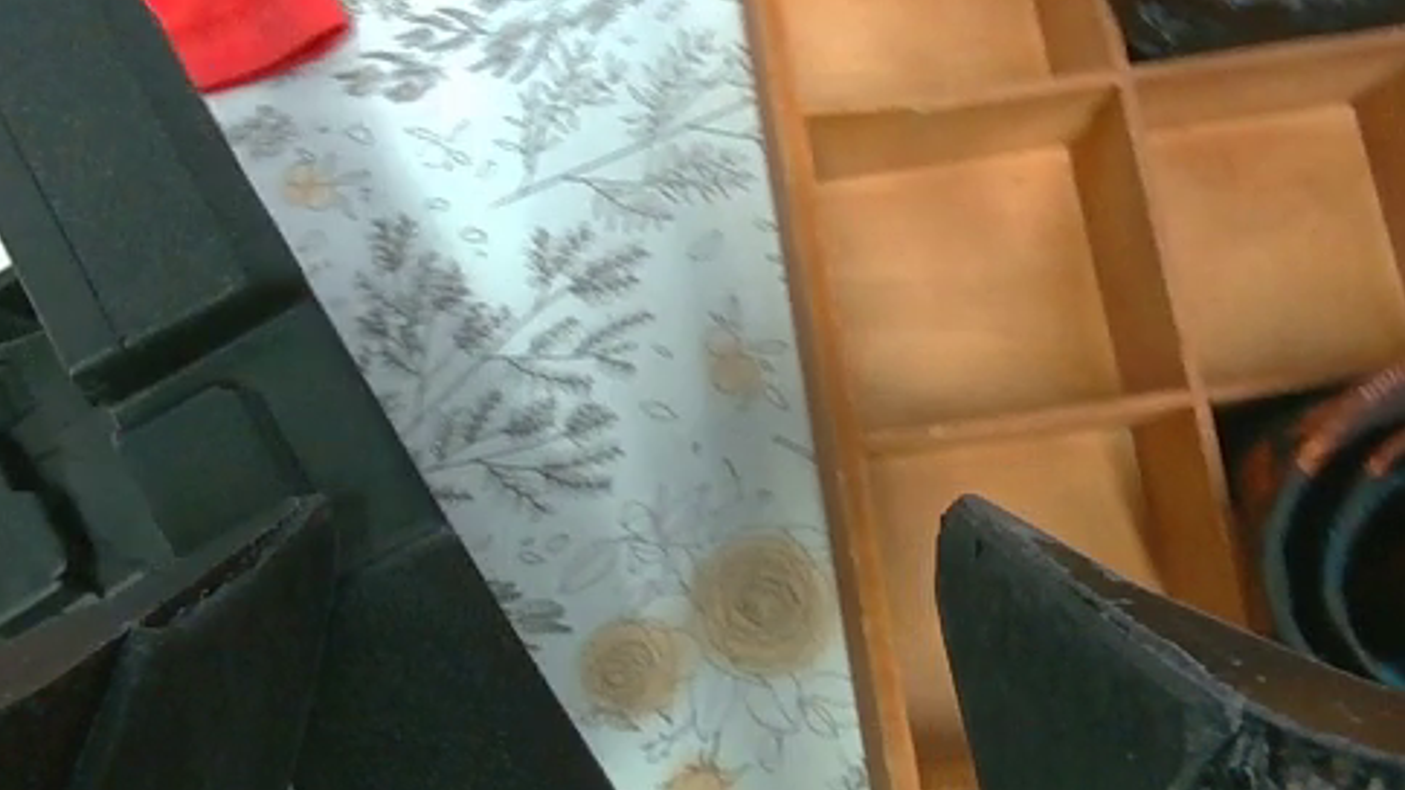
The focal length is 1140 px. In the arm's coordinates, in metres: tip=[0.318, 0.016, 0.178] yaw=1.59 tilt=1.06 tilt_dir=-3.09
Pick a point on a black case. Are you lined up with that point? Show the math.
Black case: at (120, 402)
Spot straight below the gripper: (683, 567)
Offset right in the picture ≈ -0.070 m
Offset up in the picture ≈ 0.017 m
Picture right, in the arm's axes = (cos(yaw), sin(yaw)) = (cos(1.59), sin(1.59)) = (-0.019, 1.000)
Picture up, in the arm's axes = (-sin(yaw), cos(yaw)) = (-1.000, -0.019)
Move = offset right * picture right + offset up * picture up = -0.070 * (-0.019, 1.000) + 0.017 * (-1.000, -0.019) = (-0.016, -0.070) m
Goal = tip + move = (0.318, 0.016) + (-0.016, -0.070) = (0.302, -0.054) m
Distance to move = sqrt((-0.016)^2 + (-0.070)^2) = 0.072 m
Lined up (within 0.02 m)? 0.072 >= 0.02, so no
